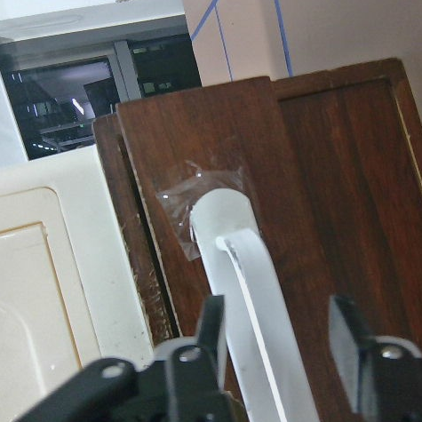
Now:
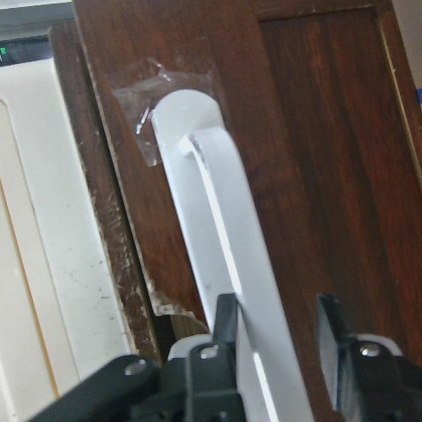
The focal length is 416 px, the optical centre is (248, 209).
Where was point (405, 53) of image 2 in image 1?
[419, 120]
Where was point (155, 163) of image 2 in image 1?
[194, 257]
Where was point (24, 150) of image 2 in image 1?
[72, 233]
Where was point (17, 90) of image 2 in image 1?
[65, 178]
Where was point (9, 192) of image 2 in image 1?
[60, 272]
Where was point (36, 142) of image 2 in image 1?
[83, 225]
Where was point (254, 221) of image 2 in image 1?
[287, 319]
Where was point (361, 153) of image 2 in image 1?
[380, 218]
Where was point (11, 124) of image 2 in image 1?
[60, 211]
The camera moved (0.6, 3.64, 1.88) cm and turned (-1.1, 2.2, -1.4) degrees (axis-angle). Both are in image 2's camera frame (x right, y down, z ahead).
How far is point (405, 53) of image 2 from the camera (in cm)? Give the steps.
Match in image 1: (419, 120)
Lens distortion: small
Corrected for the turn = (419, 120) rotated by (1.1, -2.2, 1.4) degrees = (403, 117)
Parallax in y = 117 − 53 = 64 px
Pixels from centre = 117 − 209 = -92 px
Depth = (focal length × move down − pixels from centre × move ahead) / parallax = (416 × 3.64 − (-92) × 1.88) / 64 = (1514.24 − (-172.96)) / 64 = 1687.2 / 64 = 26.4 cm
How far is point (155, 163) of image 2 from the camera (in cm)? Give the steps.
Match in image 1: (194, 257)
Lens distortion: small
Corrected for the turn = (194, 257) rotated by (1.1, -2.2, 1.4) degrees = (177, 248)
Parallax in y = 248 − 163 = 85 px
Pixels from centre = 248 − 209 = 39 px
Depth = (focal length × move down − pixels from centre × move ahead) / parallax = (416 × 3.64 − 39 × 1.88) / 85 = (1514.24 − 73.32) / 85 = 1440.92 / 85 = 17.0 cm
